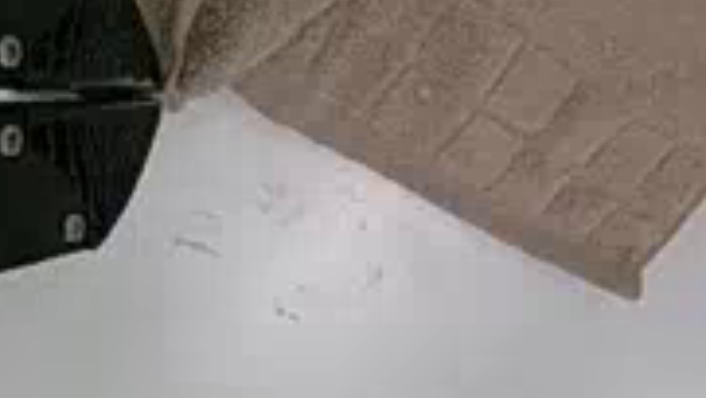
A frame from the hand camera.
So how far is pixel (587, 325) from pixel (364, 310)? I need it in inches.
About 4.1 inches.
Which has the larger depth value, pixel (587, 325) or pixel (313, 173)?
Pixel (587, 325) is the more distant one.
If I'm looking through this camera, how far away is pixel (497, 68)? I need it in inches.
Around 11.1 inches.
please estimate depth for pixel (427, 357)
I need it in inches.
It's about 14.5 inches away.
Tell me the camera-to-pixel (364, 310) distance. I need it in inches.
It's about 13.6 inches away.
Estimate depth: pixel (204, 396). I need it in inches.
14.0 inches.
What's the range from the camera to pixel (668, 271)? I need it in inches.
I'd say 14.4 inches.
